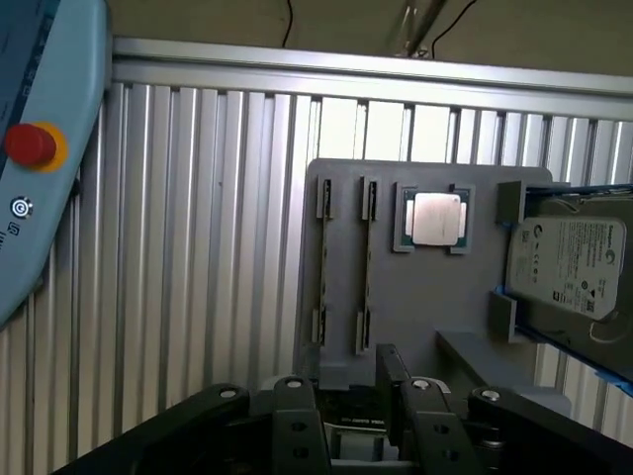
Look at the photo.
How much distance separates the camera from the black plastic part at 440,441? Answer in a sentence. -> The camera is separated from the black plastic part at 440,441 by 3.0 inches.
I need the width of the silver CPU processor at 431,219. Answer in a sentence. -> Edge to edge, the silver CPU processor at 431,219 spans 1.9 inches.
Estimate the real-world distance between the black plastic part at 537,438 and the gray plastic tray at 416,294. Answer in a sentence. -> As the crow flies, the black plastic part at 537,438 to the gray plastic tray at 416,294 is 9.9 inches.
